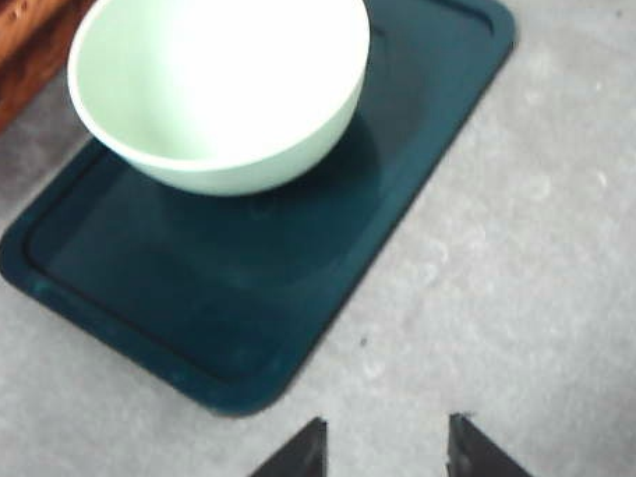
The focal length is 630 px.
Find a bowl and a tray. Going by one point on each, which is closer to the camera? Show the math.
Bowl: pixel (216, 63), depth ≈ 33.1 cm
Tray: pixel (216, 293), depth ≈ 29.5 cm
Comparison: 29.5 < 33.1
Closer to the camera: tray
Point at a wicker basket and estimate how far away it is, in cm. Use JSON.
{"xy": [16, 49], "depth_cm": 31.8}
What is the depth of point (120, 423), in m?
0.276
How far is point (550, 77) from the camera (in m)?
0.344
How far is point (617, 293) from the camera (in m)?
0.290
